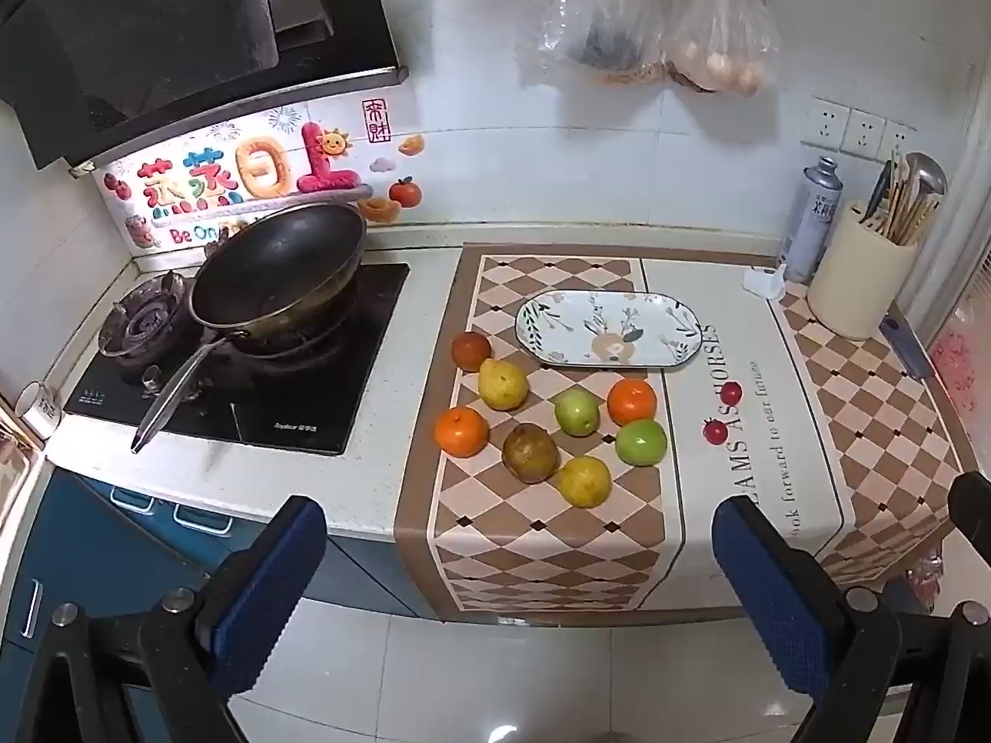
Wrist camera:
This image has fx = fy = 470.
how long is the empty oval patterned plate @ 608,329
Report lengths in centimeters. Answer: 28
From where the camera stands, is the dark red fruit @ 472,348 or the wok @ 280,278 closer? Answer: dark red fruit
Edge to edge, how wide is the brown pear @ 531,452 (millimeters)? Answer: 67
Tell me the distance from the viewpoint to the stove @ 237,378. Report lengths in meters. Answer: 0.66
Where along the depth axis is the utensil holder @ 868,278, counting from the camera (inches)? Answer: 23
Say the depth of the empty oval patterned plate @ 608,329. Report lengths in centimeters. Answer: 69
